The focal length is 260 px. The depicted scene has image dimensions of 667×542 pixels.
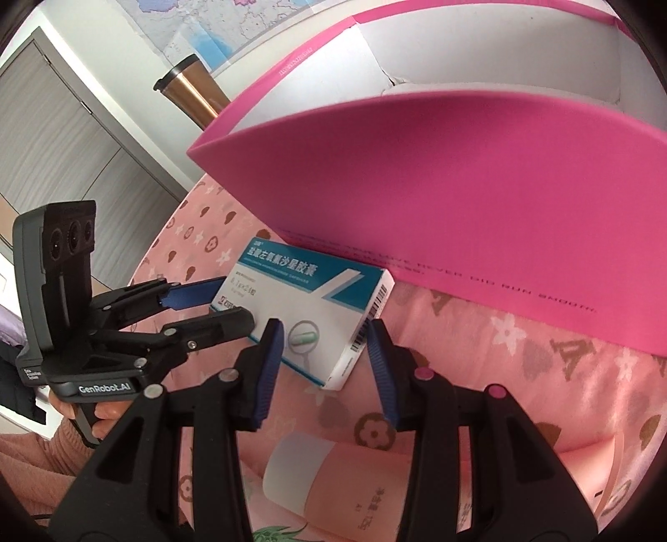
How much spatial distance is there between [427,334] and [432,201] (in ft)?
0.252

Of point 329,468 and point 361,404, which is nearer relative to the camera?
point 329,468

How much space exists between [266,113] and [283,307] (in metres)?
0.129

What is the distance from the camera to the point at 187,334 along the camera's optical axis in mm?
118

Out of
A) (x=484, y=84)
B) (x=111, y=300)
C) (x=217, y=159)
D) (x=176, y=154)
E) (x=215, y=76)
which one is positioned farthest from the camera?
(x=176, y=154)

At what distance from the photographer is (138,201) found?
107.0cm

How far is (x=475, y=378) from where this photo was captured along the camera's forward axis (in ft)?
0.304

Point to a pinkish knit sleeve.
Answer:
(38,467)

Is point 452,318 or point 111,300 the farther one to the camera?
point 111,300

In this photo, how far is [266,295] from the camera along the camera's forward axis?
155 millimetres

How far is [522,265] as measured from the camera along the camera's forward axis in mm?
64

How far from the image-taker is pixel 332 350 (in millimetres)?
117

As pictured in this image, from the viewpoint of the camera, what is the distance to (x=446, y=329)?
4.43 inches

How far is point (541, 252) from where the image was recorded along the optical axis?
5.3cm

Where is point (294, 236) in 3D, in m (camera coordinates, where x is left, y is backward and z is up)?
(0.018, -0.160, 0.016)

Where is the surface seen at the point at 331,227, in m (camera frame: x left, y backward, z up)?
(-0.004, -0.118, 0.016)

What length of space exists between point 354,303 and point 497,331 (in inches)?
2.87

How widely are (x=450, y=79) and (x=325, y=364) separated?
0.967ft
